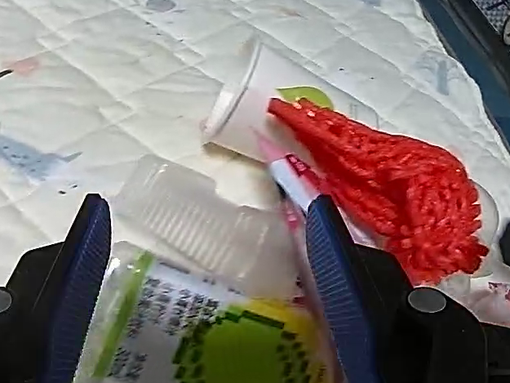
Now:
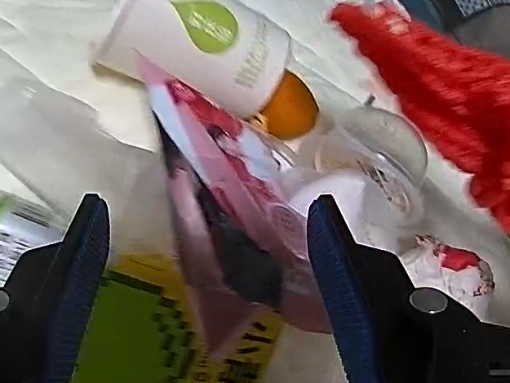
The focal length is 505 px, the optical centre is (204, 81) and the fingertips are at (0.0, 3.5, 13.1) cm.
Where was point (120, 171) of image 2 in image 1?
[249, 234]
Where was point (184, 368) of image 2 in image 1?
out of view
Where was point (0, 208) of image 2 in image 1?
[146, 261]
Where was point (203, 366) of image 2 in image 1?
out of view
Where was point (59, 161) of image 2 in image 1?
[193, 225]
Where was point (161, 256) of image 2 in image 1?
[283, 298]
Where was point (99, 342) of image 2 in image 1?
[226, 371]
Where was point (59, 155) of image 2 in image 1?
[192, 220]
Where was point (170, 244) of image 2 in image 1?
[291, 288]
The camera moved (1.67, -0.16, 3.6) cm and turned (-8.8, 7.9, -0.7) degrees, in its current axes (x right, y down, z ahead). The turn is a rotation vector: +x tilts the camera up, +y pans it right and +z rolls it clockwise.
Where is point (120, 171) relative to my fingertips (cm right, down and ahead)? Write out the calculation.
Same point in image 1: (249, 234)
Lens distortion: small
Without the rotation = (249, 234) rotated by (8.8, -7.9, 0.7) degrees = (177, 152)
Shift in x = 177 - 120 = 57 px
Pixels from centre = 177 - 204 = -27 px
Depth = (focal length * move right - pixels from centre * move ahead) / shift = (505 * 1.67 - (-27) * 3.6) / 57 = (843.35 - (-97.2)) / 57 = 940.55 / 57 = 16.5 cm
Right of the camera = (x - centre x) * depth / focal length = (120 - 204) * 16.5 / 505 = -2.7 cm
Down from the camera = (y - centre y) * depth / focal length = (171 - 81) * 16.5 / 505 = 2.9 cm
Offset = (right, down, depth) - fingertips = (-2.7, 2.9, 16.5) - (0.0, 3.5, 13.1) = (-2.7, -0.6, 3.4) cm
Would closing now pinch that exact spot? no
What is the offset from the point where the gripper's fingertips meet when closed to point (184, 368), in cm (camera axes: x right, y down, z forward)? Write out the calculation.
Same point in image 1: out of view, so can't triangulate
Depth ≈ 14.0 cm
Right of the camera ≈ -0.6 cm
Down from the camera ≈ 9.0 cm
Offset = (right, down, depth) - fingertips = (-0.6, 9.0, 14.0) - (0.0, 3.5, 13.1) = (-0.6, 5.5, 0.9) cm
Would closing now pinch that exact spot? no
